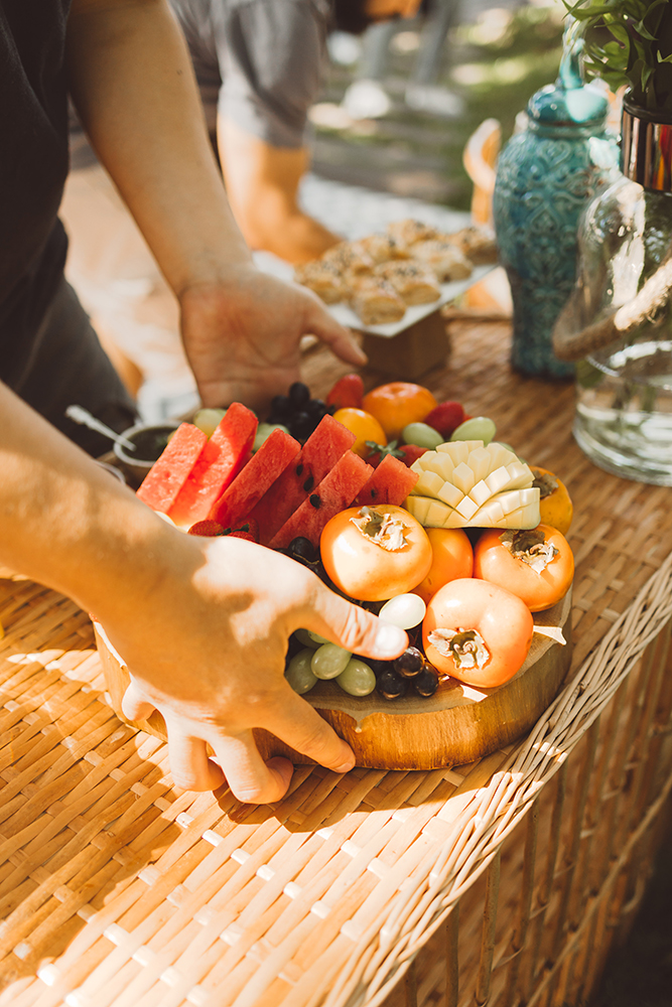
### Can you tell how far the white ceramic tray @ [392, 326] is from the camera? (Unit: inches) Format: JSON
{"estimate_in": 41.9}

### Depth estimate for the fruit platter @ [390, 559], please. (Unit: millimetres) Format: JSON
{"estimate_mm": 676}

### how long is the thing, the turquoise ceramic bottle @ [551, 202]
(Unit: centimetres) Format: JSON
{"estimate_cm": 33.3}

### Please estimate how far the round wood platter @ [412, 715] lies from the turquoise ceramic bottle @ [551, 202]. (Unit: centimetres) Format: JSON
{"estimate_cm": 54.2}

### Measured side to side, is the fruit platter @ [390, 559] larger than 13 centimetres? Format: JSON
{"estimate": true}

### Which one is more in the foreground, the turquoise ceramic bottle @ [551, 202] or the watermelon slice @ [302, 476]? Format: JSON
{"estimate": "watermelon slice"}

